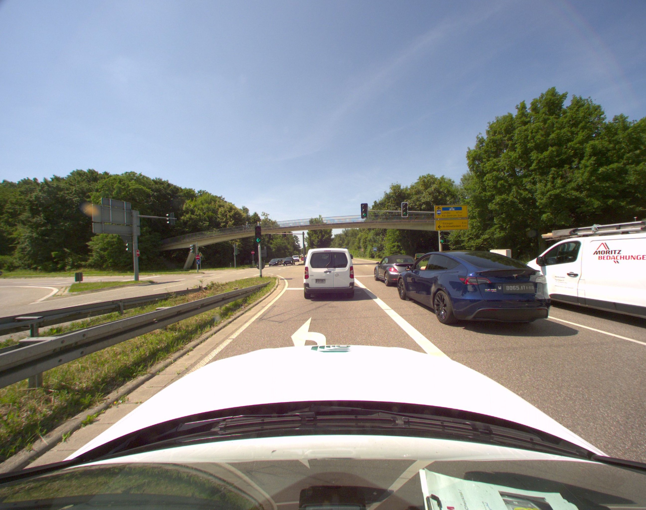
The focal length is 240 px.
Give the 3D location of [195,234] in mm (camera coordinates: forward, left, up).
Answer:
(50809, 27734, 4010)

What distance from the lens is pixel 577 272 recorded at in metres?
5.91

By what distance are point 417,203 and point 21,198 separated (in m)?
73.8

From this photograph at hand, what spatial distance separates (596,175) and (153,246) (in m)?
59.2

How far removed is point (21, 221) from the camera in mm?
51620

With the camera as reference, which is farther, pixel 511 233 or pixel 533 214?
pixel 511 233

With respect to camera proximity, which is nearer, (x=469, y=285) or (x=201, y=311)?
(x=469, y=285)

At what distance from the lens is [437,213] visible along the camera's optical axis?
22352mm

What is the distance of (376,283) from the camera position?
12.6m

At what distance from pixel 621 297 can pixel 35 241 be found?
70155mm

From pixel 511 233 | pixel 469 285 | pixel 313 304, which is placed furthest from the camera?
pixel 511 233

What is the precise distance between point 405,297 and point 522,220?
2266 centimetres

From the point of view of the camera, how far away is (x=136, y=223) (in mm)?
19909

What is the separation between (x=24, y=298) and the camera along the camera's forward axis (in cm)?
1417

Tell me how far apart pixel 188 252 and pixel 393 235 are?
42.8 m

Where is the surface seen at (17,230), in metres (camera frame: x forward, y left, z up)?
(51.60, 66.10, 4.82)

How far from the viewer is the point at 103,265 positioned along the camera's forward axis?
42.7 metres

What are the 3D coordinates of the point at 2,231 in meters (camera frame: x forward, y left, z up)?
(51.02, 68.70, 4.68)

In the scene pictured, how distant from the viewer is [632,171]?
1517 centimetres

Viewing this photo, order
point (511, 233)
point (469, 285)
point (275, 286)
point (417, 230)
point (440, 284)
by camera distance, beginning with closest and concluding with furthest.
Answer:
point (469, 285) → point (440, 284) → point (275, 286) → point (511, 233) → point (417, 230)

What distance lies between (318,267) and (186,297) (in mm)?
4738

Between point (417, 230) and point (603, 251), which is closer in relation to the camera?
point (603, 251)

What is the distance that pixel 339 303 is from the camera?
7.65 meters
